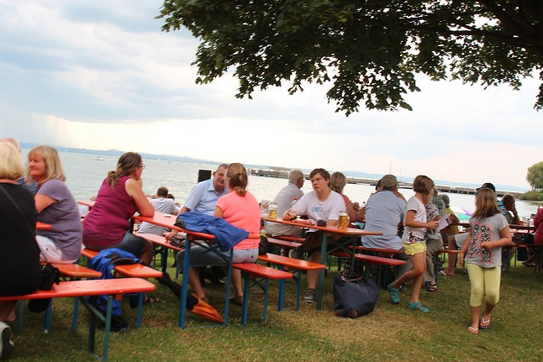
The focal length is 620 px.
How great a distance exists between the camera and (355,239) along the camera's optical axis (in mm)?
7360

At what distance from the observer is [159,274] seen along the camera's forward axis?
200 inches

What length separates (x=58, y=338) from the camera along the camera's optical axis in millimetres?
4789

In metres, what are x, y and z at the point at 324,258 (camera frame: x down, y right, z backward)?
(0.87, 0.59, -7.00)

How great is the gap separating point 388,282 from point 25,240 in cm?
543

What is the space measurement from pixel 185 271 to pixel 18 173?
6.43 ft

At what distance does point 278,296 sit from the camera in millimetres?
7016

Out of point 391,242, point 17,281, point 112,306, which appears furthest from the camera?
point 391,242

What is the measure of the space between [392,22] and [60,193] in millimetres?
5657

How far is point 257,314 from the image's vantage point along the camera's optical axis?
631 centimetres

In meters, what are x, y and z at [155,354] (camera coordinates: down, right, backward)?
(1.30, -0.88, -4.64)

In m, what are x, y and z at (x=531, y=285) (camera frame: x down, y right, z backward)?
(1.56, 3.89, -9.30)

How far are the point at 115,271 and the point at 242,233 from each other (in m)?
1.19

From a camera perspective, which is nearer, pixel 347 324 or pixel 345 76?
pixel 347 324

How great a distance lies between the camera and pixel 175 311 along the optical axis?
19.8 feet

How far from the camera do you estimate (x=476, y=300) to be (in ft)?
21.4

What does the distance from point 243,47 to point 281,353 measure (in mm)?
5396

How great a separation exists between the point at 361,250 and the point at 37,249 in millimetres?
5520

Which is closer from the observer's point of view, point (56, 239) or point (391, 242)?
point (56, 239)

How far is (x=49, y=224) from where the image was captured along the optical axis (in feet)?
16.2

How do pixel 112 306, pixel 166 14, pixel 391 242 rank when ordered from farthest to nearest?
pixel 166 14, pixel 391 242, pixel 112 306

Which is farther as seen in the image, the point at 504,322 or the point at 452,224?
the point at 452,224

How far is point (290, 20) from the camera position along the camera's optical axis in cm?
773
